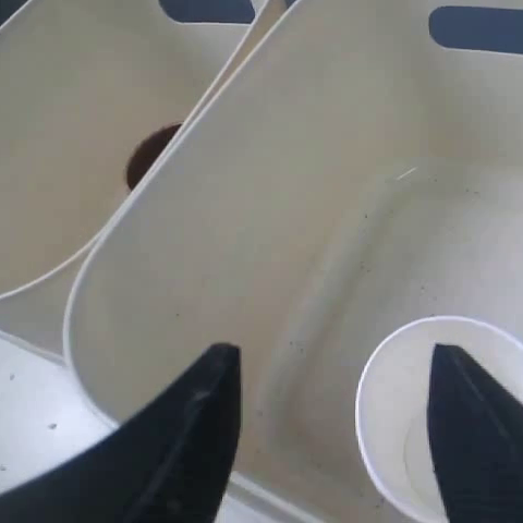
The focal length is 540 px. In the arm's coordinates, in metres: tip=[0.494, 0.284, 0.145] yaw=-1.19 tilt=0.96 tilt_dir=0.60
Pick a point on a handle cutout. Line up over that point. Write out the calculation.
Handle cutout: at (513, 32)
Going straight down, the gripper lands at: (408, 463)
Offset right in the image ≈ 0.068 m
Offset up in the image ≈ 0.192 m
Image right, in the arm's axes = (cos(yaw), sin(yaw)) = (cos(-1.19), sin(-1.19)) = (0.372, -0.928)
Image up, in the arm's axes = (-sin(yaw), cos(yaw)) = (0.928, 0.372)
Move = offset right × image right + offset up × image up = 0.068 × (0.372, -0.928) + 0.192 × (0.928, 0.372) = (0.203, 0.008) m
Target = tip + move = (0.494, 0.284) + (0.203, 0.008) = (0.697, 0.292) m
Distance to move = √(0.203² + 0.008²) = 0.203 m
Lined up already (within 0.02 m)? 0.203 ≥ 0.02, so no
